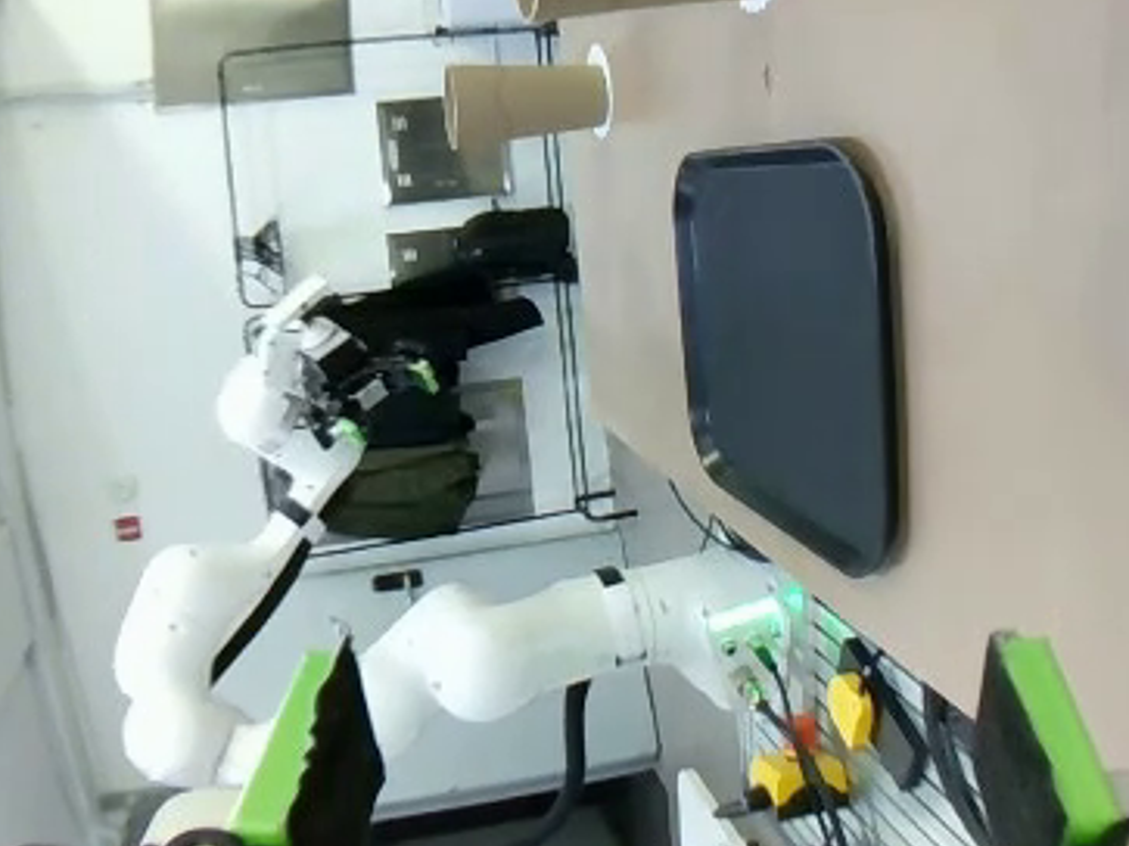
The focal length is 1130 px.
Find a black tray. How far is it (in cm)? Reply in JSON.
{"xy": [782, 244], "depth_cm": 73.7}
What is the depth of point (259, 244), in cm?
433.0
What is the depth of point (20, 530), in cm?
392.5
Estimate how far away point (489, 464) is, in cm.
458.7
